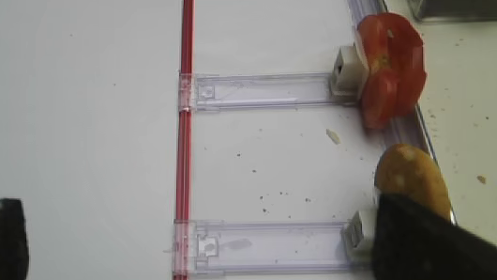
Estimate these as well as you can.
The tomato slices at (391, 70) — how far ahead of the fingertips along the approach axis? Roughly is fine. -> roughly 23 centimetres
What is the lateral distance, with direction, from the gripper tips to the tomato slices at (391, 70)? Roughly is fine. -> right: 14 centimetres
